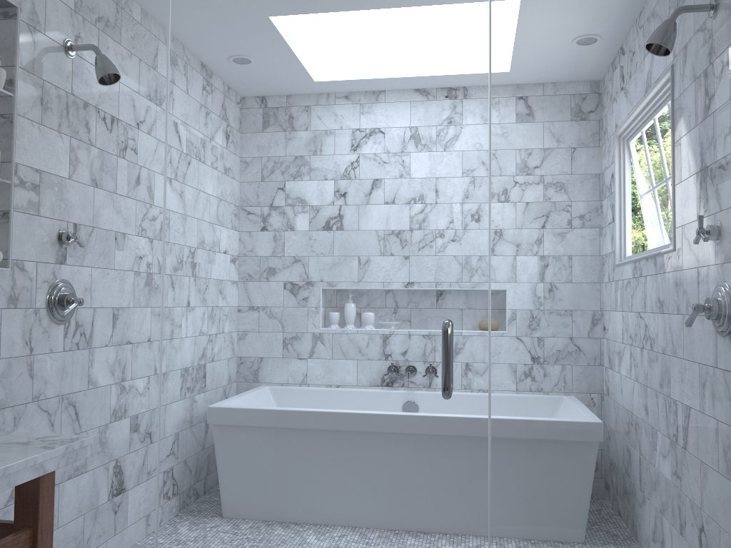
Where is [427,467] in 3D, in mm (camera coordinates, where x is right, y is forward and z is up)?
(432, 4425, -1355)

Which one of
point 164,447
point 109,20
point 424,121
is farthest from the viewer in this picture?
point 424,121

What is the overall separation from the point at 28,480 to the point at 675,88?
538 cm

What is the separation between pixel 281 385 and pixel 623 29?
4.55 meters

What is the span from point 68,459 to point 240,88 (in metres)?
5.68

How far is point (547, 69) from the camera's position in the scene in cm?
630

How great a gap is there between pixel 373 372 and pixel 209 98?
3.13 meters

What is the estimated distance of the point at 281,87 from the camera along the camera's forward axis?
6545 millimetres

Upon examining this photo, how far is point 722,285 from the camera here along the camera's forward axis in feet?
14.0

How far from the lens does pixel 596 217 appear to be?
5968mm

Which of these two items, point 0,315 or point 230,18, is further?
point 230,18

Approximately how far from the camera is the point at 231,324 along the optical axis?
18.7 ft

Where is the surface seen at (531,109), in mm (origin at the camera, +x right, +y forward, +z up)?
(1672, 6376, 1657)

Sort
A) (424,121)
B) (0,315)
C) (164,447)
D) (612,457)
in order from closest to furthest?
(0,315) → (164,447) → (612,457) → (424,121)

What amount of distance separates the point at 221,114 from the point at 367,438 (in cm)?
362

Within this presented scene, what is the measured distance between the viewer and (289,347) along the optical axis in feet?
18.5

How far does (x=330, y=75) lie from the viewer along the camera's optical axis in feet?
21.2

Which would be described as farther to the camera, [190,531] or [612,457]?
[612,457]

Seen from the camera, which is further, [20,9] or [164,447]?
[20,9]

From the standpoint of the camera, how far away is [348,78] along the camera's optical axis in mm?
6440

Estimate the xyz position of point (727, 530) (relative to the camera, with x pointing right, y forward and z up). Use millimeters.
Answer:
(2083, 3647, -1479)

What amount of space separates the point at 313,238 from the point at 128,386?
222 centimetres

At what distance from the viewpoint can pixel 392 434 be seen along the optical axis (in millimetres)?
4525
